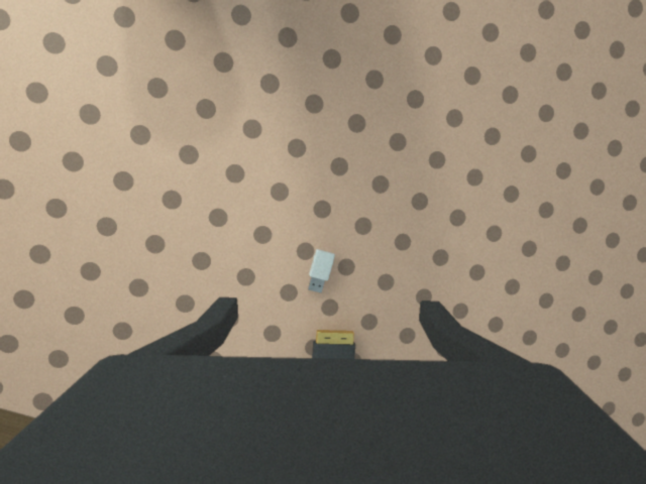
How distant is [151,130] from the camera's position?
0.280m

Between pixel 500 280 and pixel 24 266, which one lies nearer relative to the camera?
pixel 24 266

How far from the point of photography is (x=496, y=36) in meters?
0.306

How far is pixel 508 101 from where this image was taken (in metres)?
0.313

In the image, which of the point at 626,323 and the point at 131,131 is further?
the point at 626,323

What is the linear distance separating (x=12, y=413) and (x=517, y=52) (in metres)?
1.663

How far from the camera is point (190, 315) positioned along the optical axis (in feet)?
0.983

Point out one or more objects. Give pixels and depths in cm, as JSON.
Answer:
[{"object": "USB stick", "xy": [320, 269], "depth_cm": 30.1}, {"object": "plug", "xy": [334, 344], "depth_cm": 30.8}]

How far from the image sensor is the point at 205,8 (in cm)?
27.5

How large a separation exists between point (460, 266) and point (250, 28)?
26.6 centimetres

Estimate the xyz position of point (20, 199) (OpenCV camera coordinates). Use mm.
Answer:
(-231, -33, 274)

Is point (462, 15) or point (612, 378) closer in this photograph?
point (462, 15)

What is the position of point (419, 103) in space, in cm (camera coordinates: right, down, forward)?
(8.2, -11.8, 30.4)

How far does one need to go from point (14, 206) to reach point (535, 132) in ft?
1.422

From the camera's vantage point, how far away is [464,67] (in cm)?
30.5

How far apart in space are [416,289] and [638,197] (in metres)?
0.232

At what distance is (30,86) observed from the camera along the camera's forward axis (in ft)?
0.873

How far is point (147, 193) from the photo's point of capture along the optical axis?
28.5cm
